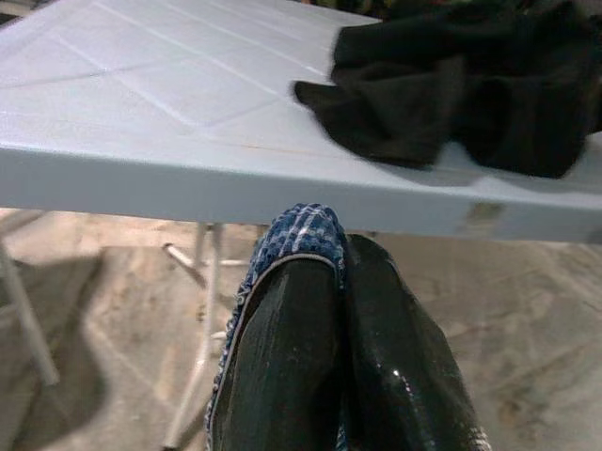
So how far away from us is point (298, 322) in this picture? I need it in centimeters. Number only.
6.0
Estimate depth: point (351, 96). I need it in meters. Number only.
0.313
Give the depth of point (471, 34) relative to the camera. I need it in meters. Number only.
0.332
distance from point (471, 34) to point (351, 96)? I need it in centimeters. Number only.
12.4
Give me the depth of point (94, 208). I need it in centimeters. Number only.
22.6
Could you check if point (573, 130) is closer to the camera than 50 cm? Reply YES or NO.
YES.
